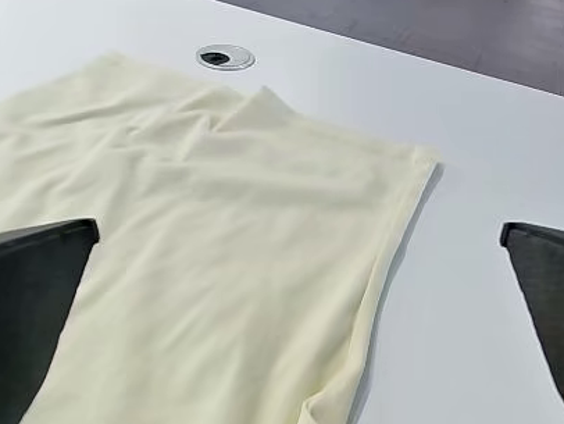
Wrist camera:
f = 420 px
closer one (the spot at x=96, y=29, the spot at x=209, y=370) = spot at x=209, y=370
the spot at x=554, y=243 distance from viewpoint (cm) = 7.8
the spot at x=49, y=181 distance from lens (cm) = 27.7
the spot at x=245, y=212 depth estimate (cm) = 26.6
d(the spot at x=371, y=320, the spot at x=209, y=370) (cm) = 8.2
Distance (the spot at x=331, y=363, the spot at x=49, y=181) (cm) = 21.0
